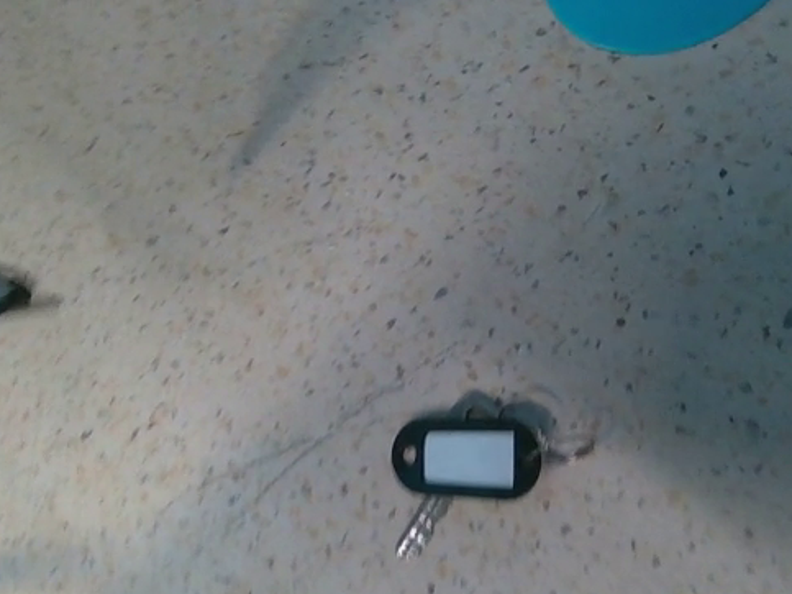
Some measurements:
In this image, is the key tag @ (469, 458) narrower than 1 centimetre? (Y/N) N.
